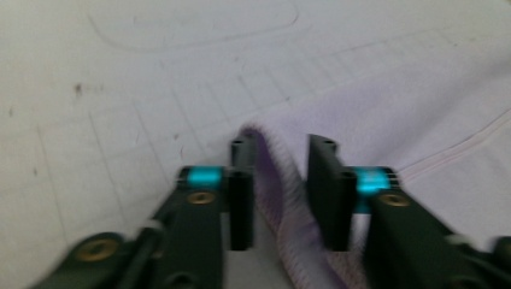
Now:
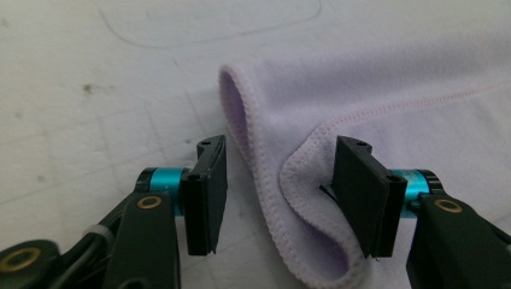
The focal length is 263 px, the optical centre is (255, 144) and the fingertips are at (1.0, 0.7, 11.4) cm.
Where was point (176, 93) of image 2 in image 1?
[163, 92]
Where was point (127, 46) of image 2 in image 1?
[115, 49]
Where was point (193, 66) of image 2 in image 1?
[179, 68]
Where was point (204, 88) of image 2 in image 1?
[190, 88]
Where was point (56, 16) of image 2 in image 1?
[44, 19]
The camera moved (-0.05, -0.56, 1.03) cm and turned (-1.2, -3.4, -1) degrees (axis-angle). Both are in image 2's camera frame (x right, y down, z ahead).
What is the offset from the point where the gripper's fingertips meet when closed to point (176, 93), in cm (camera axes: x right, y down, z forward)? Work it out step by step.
Same point in image 1: (163, 92)
Lens distortion: small
Without the rotation = (163, 92) rotated by (1.2, 3.4, 1) degrees = (181, 86)
Disparity in y = 86 − 93 = -7 px, too small to triangulate
Depth ≈ 12.7 cm
Right of the camera = (x − centre x) × depth / focal length = (176 − 255) × 12.7 / 263 = -3.8 cm
Down from the camera = (y − centre y) × depth / focal length = (93 − 144) × 12.7 / 263 = -2.5 cm
Offset = (right, down, depth) − fingertips = (-3.8, -2.5, 12.7) − (1.0, 0.7, 11.4) = (-4.8, -3.2, 1.3) cm
Would closing now pinch that exact spot? no
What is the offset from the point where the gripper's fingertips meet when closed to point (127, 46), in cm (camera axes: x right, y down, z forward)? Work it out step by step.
Same point in image 1: (115, 49)
Lens distortion: small
Without the rotation = (115, 49) rotated by (1.2, 3.4, 1) degrees = (135, 43)
Disparity in x = 135 − 127 = 8 px, too small to triangulate
Depth ≈ 13.5 cm
Right of the camera = (x − centre x) × depth / focal length = (127 − 255) × 13.5 / 263 = -6.6 cm
Down from the camera = (y − centre y) × depth / focal length = (46 − 144) × 13.5 / 263 = -5.0 cm
Offset = (right, down, depth) − fingertips = (-6.6, -5.0, 13.5) − (1.0, 0.7, 11.4) = (-7.6, -5.7, 2.1) cm
Would closing now pinch that exact spot? no
